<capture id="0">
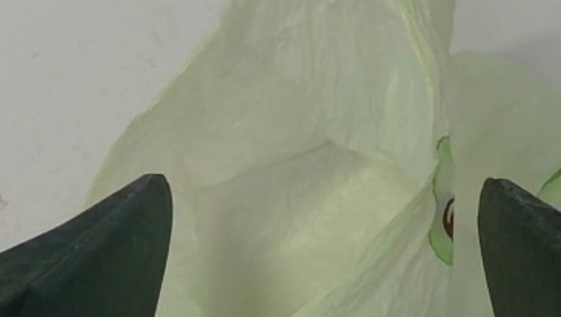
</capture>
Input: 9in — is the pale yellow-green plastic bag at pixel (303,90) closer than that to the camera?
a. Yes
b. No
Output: b. No
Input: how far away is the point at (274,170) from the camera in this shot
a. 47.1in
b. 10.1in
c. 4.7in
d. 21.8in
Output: d. 21.8in
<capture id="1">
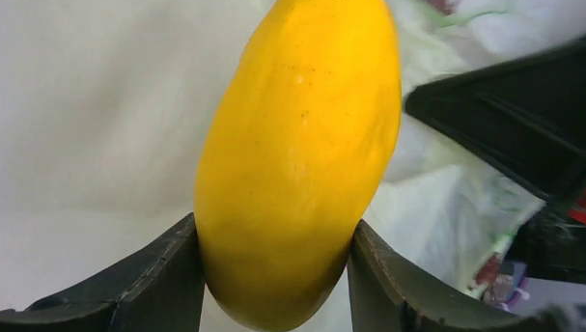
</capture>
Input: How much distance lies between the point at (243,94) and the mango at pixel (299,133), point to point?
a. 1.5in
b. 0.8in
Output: b. 0.8in
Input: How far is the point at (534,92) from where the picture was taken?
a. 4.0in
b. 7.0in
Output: b. 7.0in
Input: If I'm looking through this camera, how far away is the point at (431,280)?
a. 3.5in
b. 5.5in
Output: a. 3.5in
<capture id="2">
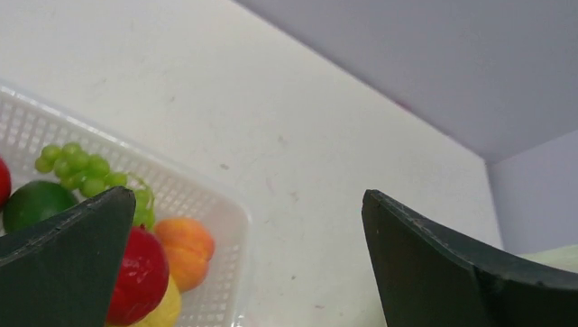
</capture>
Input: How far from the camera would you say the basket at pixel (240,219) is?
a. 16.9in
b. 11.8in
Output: a. 16.9in
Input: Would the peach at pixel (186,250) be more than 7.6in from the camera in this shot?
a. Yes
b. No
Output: a. Yes
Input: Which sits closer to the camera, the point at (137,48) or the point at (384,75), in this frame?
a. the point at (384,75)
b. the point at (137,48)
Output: b. the point at (137,48)
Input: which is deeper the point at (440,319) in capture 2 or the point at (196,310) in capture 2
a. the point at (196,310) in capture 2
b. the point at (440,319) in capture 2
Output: a. the point at (196,310) in capture 2
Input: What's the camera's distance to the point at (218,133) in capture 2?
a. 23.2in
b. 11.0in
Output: a. 23.2in
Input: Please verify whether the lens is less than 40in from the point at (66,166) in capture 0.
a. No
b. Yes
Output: b. Yes
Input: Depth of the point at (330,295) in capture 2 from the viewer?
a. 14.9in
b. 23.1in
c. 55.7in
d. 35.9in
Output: b. 23.1in
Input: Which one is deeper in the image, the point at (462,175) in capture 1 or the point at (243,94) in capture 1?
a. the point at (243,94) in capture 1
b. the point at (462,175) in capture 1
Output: b. the point at (462,175) in capture 1
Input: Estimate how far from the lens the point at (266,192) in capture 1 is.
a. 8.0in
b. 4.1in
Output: b. 4.1in
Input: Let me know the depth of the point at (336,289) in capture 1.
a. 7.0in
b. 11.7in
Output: b. 11.7in
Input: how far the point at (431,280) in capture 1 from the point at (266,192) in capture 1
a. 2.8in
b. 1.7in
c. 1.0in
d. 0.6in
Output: b. 1.7in
